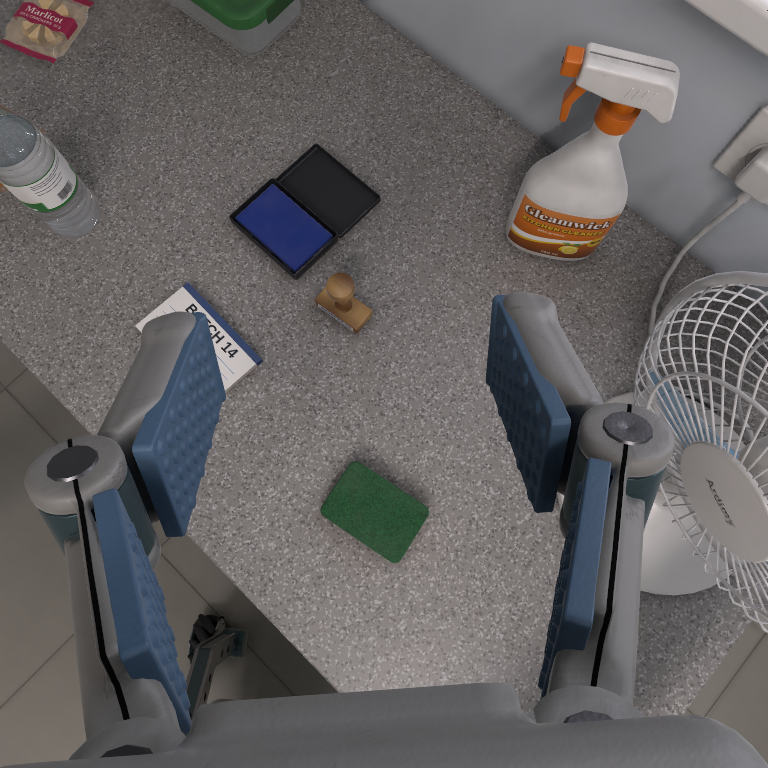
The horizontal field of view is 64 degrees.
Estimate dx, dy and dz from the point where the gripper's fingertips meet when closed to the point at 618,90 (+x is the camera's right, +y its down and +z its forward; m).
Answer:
(0.188, -0.225, 0.338)

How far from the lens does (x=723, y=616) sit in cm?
61.4

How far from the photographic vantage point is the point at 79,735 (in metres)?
1.403

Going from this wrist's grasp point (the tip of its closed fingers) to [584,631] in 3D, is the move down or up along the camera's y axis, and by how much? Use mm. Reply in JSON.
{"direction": "down", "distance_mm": 33}

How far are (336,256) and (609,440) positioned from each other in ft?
2.108

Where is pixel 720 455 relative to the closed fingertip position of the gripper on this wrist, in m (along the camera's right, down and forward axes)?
(0.208, 0.045, 0.229)

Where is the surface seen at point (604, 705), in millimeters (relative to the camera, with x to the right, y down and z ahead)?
(24, 35, 66)

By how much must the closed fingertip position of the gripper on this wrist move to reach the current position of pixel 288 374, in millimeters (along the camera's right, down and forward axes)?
(-99, -8, 541)

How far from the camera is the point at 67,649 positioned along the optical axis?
1.450 m

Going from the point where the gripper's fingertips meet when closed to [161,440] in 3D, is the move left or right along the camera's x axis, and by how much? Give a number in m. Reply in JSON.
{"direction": "left", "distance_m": 0.032}

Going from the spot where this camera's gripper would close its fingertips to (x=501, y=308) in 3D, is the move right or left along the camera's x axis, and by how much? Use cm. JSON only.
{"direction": "right", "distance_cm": 3.2}

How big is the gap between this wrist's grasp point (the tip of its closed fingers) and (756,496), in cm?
31.0

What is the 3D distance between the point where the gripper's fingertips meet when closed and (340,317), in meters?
0.545

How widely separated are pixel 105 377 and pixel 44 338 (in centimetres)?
8.7

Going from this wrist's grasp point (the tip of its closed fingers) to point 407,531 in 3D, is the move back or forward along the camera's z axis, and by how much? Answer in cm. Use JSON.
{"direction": "forward", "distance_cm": 46.7}

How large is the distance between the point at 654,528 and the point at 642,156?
1.295 ft

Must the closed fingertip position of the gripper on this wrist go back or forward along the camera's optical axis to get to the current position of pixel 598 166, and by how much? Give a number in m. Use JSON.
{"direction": "forward", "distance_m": 0.417}

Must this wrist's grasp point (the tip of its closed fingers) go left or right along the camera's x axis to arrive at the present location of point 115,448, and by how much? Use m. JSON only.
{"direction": "left", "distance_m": 0.038}

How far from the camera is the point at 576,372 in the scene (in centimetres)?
11.4

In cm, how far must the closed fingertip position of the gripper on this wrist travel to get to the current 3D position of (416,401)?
53.6
